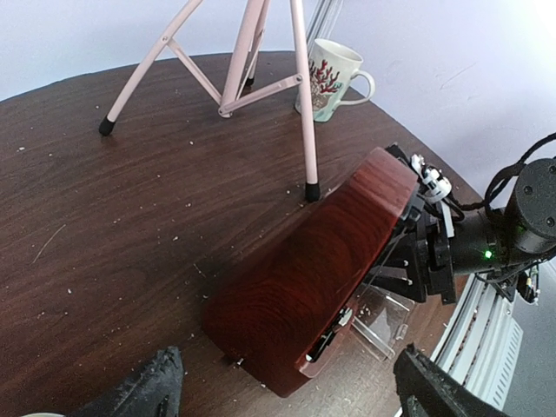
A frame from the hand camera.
1. Compute the depth difference, point [424, 92] minus point [398, 280].
Around 38.3 cm deeper.
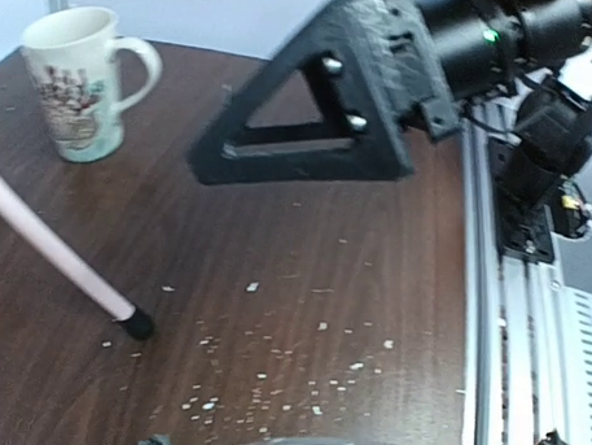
2. Compute the depth difference, point [80, 337] minus point [305, 165].
Around 14.5 cm deeper.
